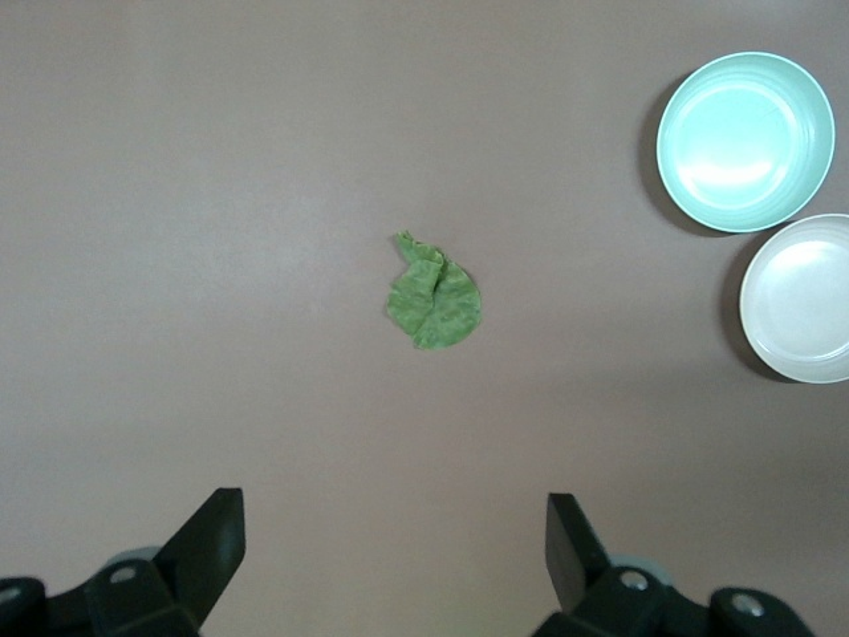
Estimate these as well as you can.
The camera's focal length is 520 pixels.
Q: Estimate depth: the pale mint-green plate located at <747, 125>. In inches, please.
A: 23.4in
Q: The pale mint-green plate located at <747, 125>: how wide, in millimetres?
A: 197mm
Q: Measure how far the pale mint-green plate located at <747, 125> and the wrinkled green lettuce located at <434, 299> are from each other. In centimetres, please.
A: 41.8cm
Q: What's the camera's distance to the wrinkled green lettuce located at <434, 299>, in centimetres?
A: 62.9cm
